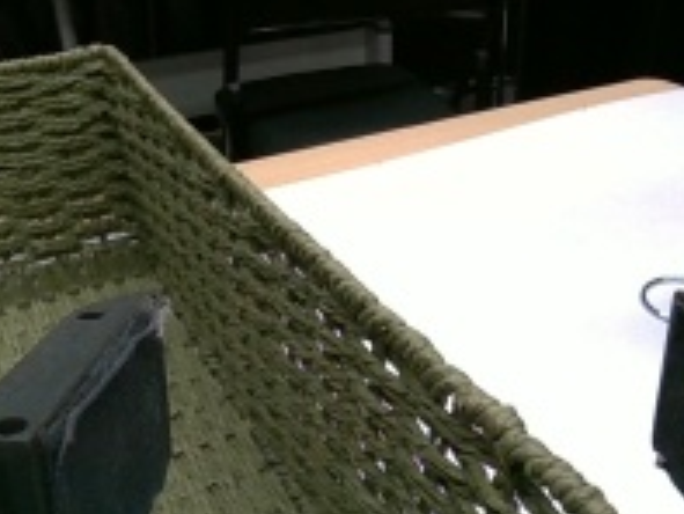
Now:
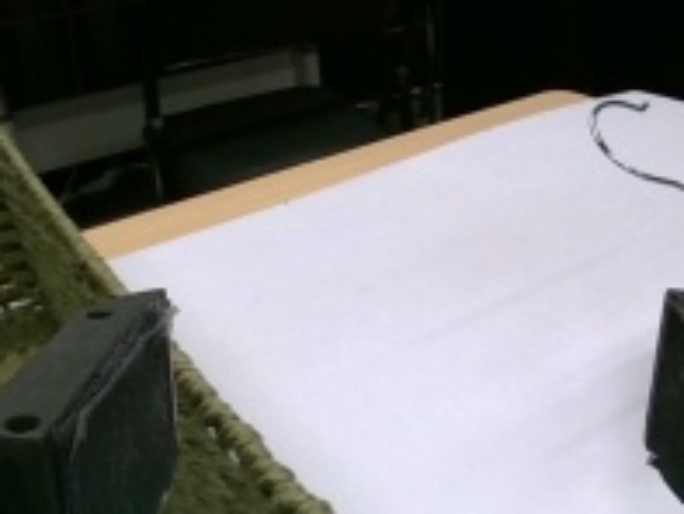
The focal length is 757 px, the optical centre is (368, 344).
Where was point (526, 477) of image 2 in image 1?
[634, 444]
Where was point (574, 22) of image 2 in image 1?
[658, 18]
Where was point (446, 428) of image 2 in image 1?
[550, 390]
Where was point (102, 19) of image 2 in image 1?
out of view
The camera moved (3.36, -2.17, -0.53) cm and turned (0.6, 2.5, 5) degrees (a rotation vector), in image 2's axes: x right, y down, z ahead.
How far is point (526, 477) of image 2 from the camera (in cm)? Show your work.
In image 1: (634, 444)
Lens distortion: small
Corrected for the turn = (634, 444) rotated by (-0.6, -2.5, -5) degrees = (606, 429)
Shift in x = 606 − 526 = 80 px
Pixels from centre = 606 − 368 = 238 px
Depth = (focal length × move right − pixels from centre × move ahead) / shift = (757 × 3.36 − 238 × (-0.53)) / 80 = (2543.52 − (-126.14)) / 80 = 2669.66 / 80 = 33.4 cm
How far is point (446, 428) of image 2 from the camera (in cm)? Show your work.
In image 1: (550, 390)
Lens distortion: small
Corrected for the turn = (550, 390) rotated by (-0.6, -2.5, -5) degrees = (519, 383)
Shift in x = 519 − 446 = 73 px
Pixels from centre = 519 − 368 = 151 px
Depth = (focal length × move right − pixels from centre × move ahead) / shift = (757 × 3.36 − 151 × (-0.53)) / 73 = (2543.52 − (-80.03)) / 73 = 2623.55 / 73 = 35.9 cm
